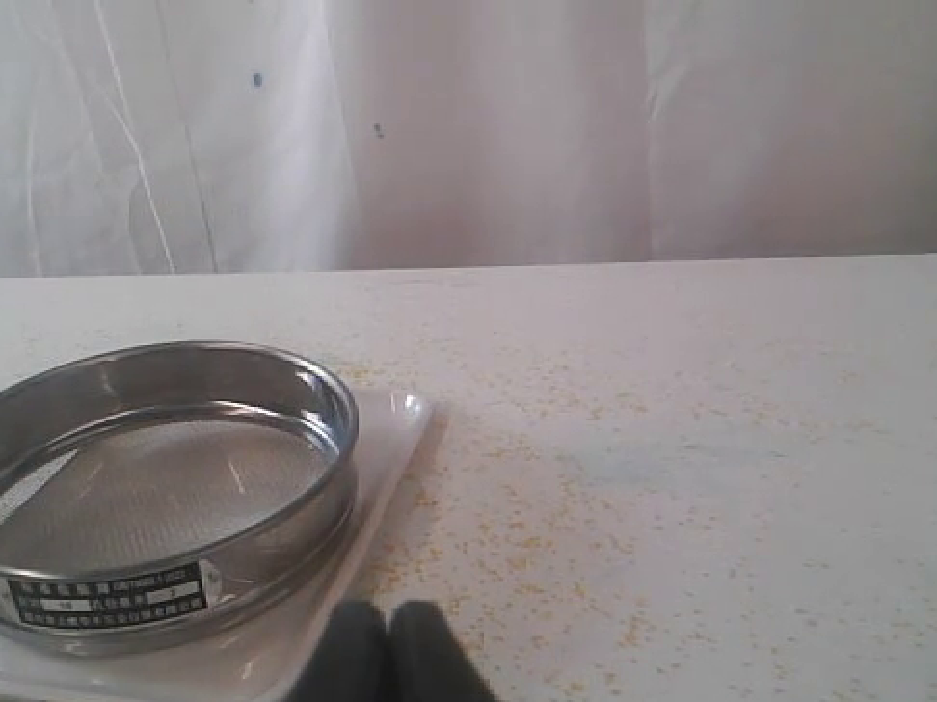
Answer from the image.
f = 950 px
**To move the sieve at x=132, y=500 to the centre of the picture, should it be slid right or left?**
Right

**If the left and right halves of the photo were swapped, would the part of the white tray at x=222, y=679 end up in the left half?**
No

